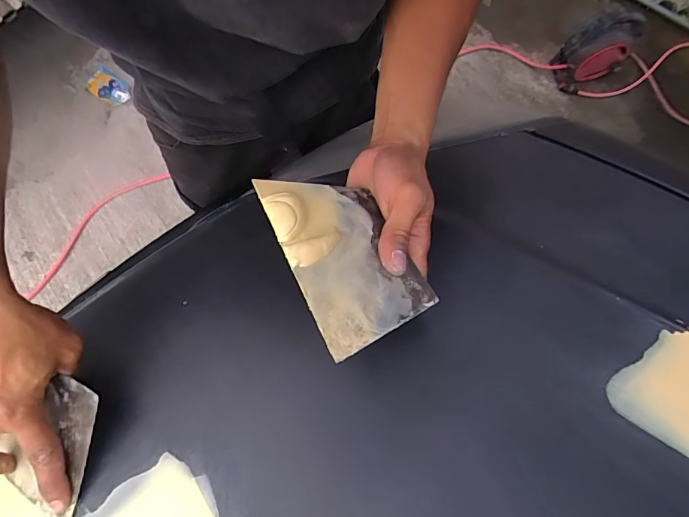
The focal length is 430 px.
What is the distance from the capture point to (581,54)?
1.596m

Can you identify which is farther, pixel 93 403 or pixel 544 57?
pixel 544 57

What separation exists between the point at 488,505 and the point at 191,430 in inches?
9.14

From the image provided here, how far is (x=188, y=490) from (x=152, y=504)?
1.09 inches

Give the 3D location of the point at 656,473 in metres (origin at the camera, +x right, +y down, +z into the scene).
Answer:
(0.210, 0.145, 0.288)

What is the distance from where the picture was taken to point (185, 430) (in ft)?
1.099

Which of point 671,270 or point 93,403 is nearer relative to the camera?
point 93,403

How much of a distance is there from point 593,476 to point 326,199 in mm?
276

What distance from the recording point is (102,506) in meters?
0.320

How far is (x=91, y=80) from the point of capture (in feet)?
4.984

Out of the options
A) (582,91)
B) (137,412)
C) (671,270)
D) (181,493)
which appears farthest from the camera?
(582,91)

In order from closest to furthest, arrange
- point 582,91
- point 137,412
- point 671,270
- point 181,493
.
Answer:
point 181,493, point 137,412, point 671,270, point 582,91

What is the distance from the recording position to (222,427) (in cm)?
33.4

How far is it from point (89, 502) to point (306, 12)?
404mm

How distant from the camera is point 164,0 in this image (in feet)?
1.083

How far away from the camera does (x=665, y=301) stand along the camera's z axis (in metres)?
0.401

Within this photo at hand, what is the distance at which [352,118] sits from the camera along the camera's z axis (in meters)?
0.641

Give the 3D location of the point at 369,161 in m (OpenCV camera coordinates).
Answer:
(0.021, -0.082, 0.364)

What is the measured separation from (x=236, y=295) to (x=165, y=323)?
0.070m

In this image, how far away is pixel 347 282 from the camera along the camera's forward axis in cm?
29.8

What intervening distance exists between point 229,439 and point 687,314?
0.400 meters

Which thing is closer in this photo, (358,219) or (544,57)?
(358,219)

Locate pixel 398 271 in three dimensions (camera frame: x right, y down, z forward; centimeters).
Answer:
(3.9, 0.9, 30.6)
